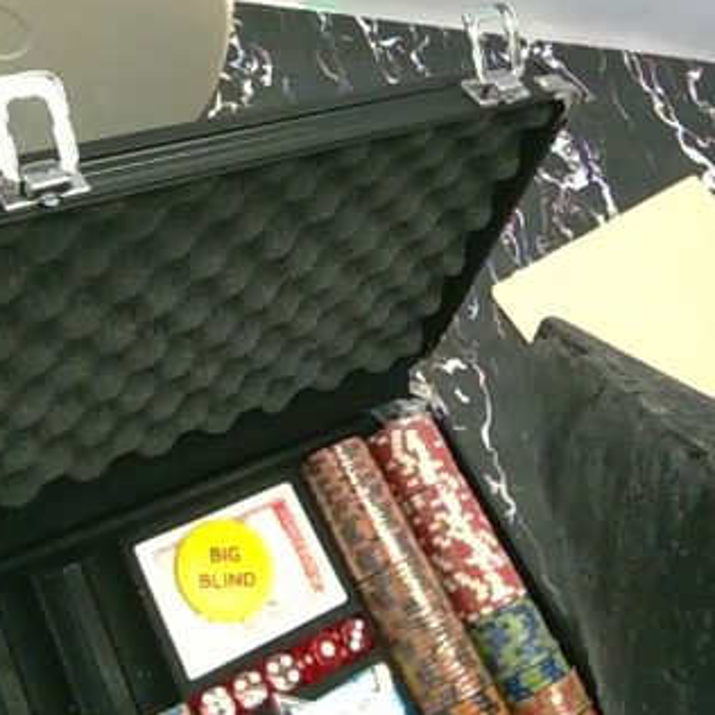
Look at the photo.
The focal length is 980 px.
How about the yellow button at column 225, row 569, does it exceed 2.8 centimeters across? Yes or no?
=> yes
